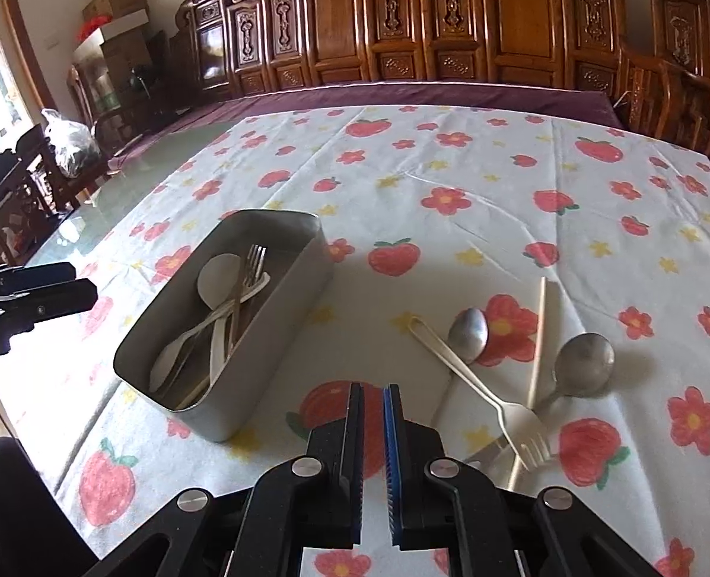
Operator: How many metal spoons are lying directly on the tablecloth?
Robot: Two spoons
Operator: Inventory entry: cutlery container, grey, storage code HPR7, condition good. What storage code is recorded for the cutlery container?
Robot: The recorded storage code is HPR7.
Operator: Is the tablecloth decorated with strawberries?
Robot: Yes, the tablecloth is decorated with strawberries.
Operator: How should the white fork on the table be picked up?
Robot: Gently, by its handle
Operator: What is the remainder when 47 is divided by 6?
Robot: The remainder is 5.
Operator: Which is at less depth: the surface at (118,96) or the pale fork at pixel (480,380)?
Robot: pale fork at pixel (480,380)
